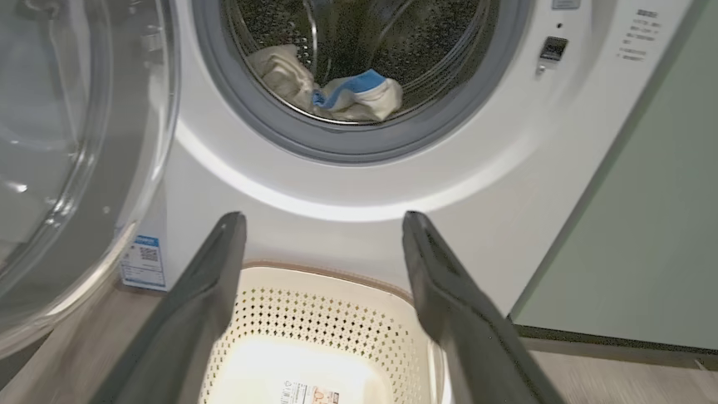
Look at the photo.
(1) From the camera, how far is the basket at 327,279? Tell me briefly.
Solution: Maybe 0.573 m.
(2) The spot at pixel 699,387 to the basket at 327,279, how far? Tell me briefly.
Solution: The distance is about 0.673 m.
(3) How distant is the spot at pixel 662,127 from the spot at pixel 304,397? Tell me briefly.
Solution: I get 0.539 m.
